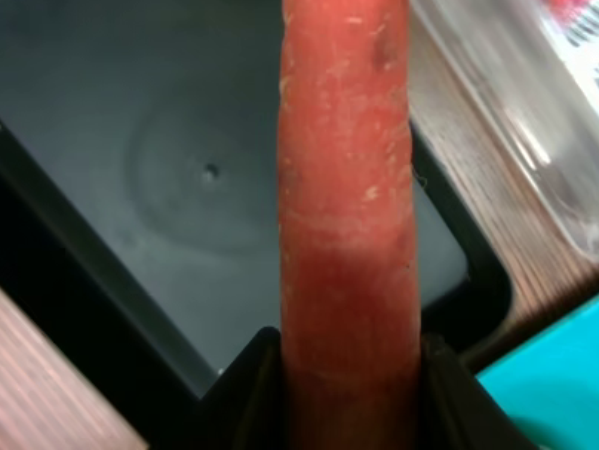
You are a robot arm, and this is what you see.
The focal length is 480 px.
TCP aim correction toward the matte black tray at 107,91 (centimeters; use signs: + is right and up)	-11.4, +1.2
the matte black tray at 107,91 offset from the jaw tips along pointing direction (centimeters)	15.0
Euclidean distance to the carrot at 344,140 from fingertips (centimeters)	4.5
